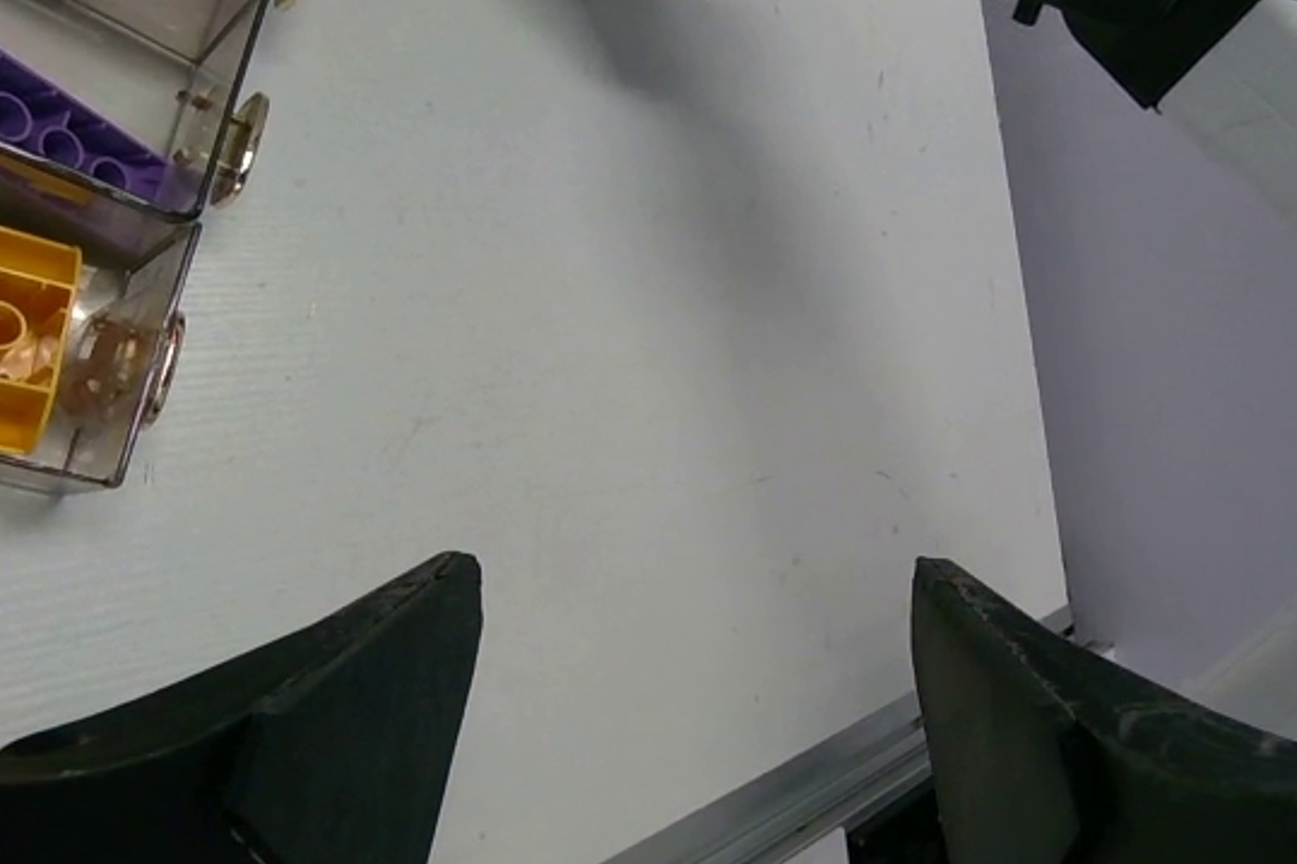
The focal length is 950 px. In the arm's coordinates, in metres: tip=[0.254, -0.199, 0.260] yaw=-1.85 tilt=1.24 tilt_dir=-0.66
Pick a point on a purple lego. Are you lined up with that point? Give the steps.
Purple lego: at (18, 111)
Where the gripper would land if it went straight down: (175, 609)
Gap right in the picture ≈ -0.066 m
Gap up in the picture ≈ 0.137 m
Picture right, in the arm's axes = (cos(yaw), sin(yaw)) = (cos(-1.85), sin(-1.85)) = (-0.276, -0.961)
Picture up, in the arm's axes = (-sin(yaw), cos(yaw)) = (0.961, -0.276)
Move = gap right × picture right + gap up × picture up = -0.066 × (-0.276, -0.961) + 0.137 × (0.961, -0.276) = (0.150, 0.026) m
Goal = tip + move = (0.254, -0.199) + (0.150, 0.026) = (0.404, -0.173) m
Length of the move = √(0.150² + 0.026²) = 0.152 m
Lined up (within 0.02 m)? 0.152 ≥ 0.02, so no
